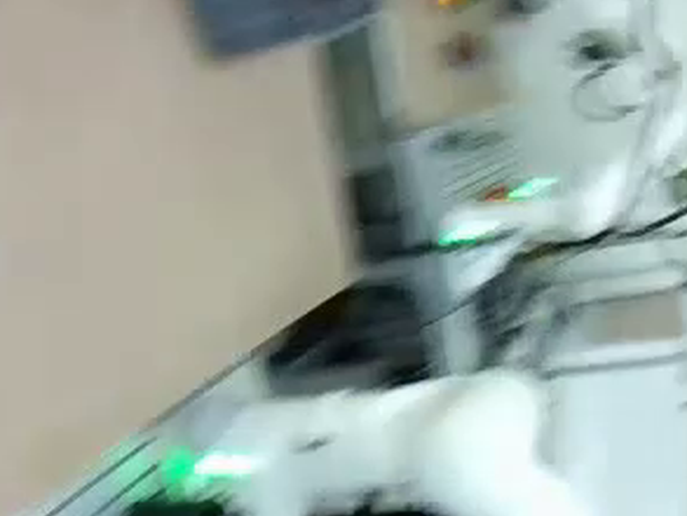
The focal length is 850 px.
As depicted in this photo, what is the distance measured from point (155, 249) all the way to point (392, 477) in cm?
36.6

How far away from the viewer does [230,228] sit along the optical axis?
878 mm

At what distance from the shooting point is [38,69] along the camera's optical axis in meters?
0.641

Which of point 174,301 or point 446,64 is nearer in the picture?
point 174,301

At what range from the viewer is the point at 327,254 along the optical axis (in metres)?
1.074

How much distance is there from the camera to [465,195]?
2223 mm

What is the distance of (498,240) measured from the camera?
6.950 feet

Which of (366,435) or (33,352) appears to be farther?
(366,435)

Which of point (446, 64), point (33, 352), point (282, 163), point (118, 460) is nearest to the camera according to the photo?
point (33, 352)

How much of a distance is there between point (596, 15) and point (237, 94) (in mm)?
2356

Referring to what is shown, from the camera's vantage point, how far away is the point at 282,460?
0.943 metres

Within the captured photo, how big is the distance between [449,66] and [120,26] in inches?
62.83

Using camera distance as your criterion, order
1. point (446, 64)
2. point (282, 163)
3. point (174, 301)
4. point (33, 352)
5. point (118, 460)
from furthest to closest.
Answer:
point (446, 64) → point (282, 163) → point (118, 460) → point (174, 301) → point (33, 352)

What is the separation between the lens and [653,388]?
1.929 meters

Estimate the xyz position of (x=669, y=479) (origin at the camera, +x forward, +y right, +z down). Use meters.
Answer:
(1.887, 0.781, 0.523)

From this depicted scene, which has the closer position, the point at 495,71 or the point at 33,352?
the point at 33,352

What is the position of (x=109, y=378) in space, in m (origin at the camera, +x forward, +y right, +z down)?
(0.682, -0.195, 0.096)

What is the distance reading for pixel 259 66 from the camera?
0.969 meters

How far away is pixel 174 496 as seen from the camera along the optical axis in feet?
3.081

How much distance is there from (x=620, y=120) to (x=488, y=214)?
43.52 inches

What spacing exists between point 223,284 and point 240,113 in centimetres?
19.6

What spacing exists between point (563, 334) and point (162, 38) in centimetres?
176.6

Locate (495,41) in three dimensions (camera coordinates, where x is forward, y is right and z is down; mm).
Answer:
(2764, 496, -734)
